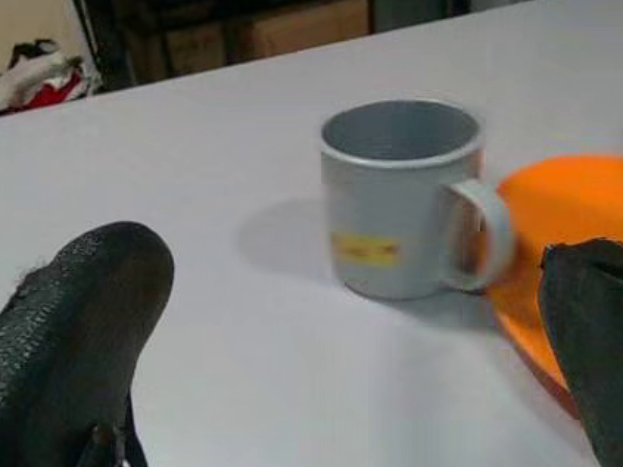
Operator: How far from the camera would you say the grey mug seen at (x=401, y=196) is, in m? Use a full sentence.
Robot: The grey mug seen at (x=401, y=196) appears at a camera distance of 0.273m.
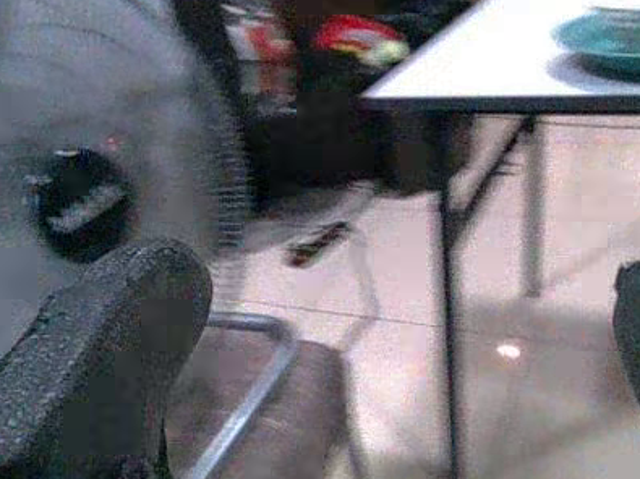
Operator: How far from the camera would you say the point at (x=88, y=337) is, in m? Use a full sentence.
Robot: The point at (x=88, y=337) appears at a camera distance of 0.069m.
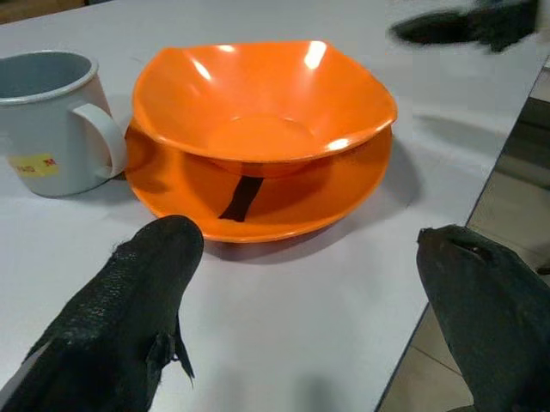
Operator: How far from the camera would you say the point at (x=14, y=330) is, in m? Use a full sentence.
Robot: The point at (x=14, y=330) appears at a camera distance of 0.196m.
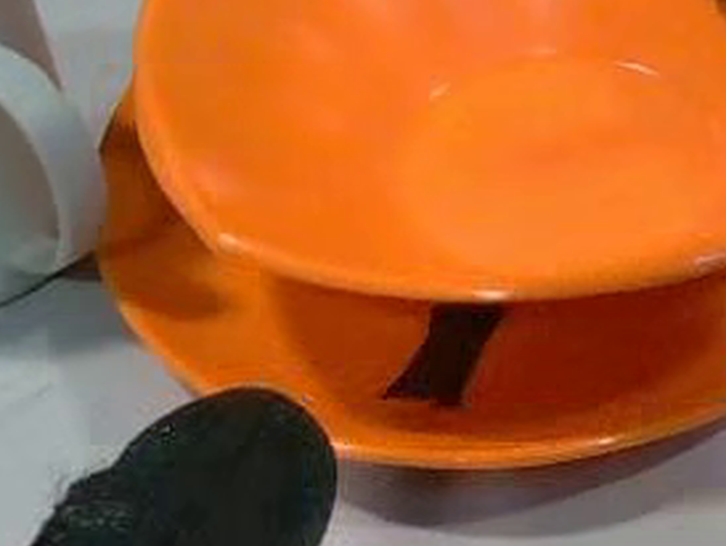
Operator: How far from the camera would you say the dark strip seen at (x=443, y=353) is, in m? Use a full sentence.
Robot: The dark strip seen at (x=443, y=353) appears at a camera distance of 0.256m.
